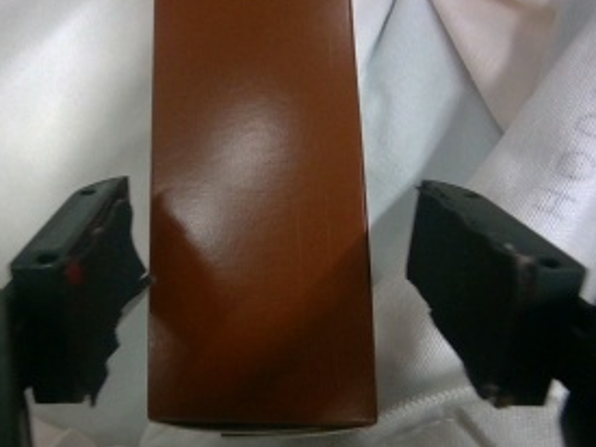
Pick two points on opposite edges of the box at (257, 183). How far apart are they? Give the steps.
Real span: about 4.7 cm
Edges: (152, 183), (363, 183)
Span in the image = 363 - 152 = 211 px
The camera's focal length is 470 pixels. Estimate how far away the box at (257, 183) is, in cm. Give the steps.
Distance = focal length * real span / span in the image = 470 * 4.7 / 211 = 10.5 cm
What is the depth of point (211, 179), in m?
0.110
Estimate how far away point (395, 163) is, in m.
0.177
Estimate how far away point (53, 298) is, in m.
0.069
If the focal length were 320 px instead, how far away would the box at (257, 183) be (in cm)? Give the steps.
Distance = focal length * real span / span in the image = 320 * 4.7 / 211 = 7.1 cm
